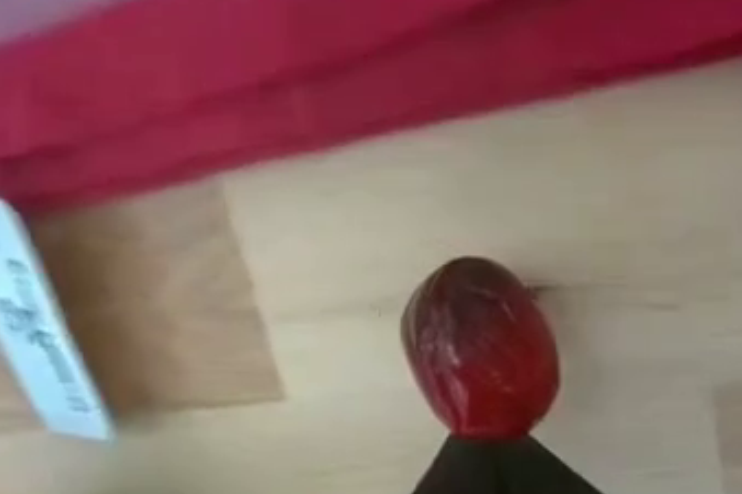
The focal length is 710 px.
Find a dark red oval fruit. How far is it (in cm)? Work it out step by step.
Position in the image: (480, 344)
Edges: (416, 382), (545, 321)
Apparent span = √((545 - 416)² + (382 - 321)²) = 143 px
Real span ≈ 2.0 cm
Distance = focal length × real span / apparent span = 710 × 2.0 / 143 = 9.9 cm
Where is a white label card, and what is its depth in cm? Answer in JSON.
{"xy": [27, 315], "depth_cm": 13.4}
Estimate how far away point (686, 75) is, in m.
0.093
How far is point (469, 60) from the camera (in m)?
0.096
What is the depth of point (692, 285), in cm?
10.1
